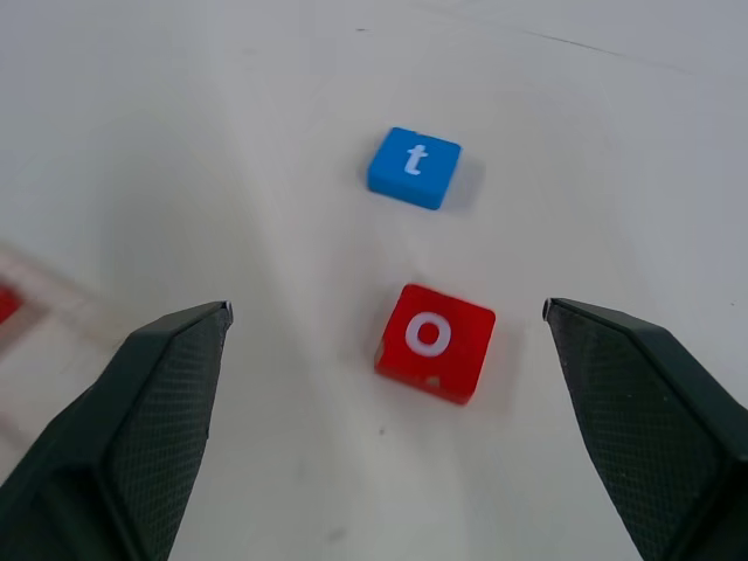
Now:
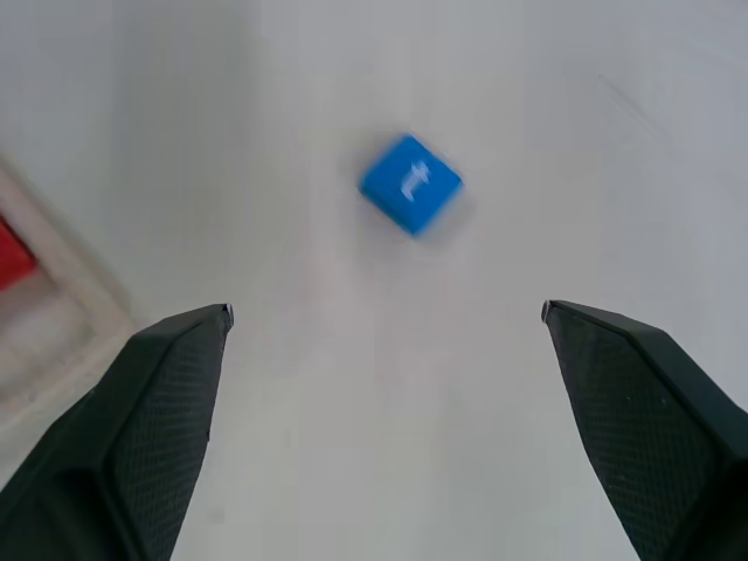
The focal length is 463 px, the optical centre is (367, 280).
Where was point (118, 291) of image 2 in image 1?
hidden
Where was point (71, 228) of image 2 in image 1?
[96, 289]
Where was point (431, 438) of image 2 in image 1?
[516, 365]
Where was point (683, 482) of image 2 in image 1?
on the gripper
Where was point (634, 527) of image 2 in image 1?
on the gripper
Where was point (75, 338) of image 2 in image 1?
hidden
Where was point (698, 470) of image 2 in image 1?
on the gripper
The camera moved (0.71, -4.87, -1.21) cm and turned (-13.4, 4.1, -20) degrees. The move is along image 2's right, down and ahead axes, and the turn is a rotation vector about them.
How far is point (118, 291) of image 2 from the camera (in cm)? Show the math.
In image 1: hidden, so can't triangulate
Estimated depth ≈ 15.4 cm
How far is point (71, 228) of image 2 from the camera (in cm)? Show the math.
In image 1: (96, 289)
Lens distortion: small
Without the rotation = (96, 289) rotated by (13.4, -4.1, 20) degrees = (70, 69)
Disparity in y = 69 − 228 = -159 px
Pixels from centre = 69 − 280 = -211 px
Depth = (focal length × move down − pixels from centre × move ahead) ÷ disparity = (463 × (-4.87) − (-211) × (-1.21)) ÷ (-159) = (-2254.81 − 255.31) ÷ (-159) = -2510.12 ÷ (-159) = 15.8 cm
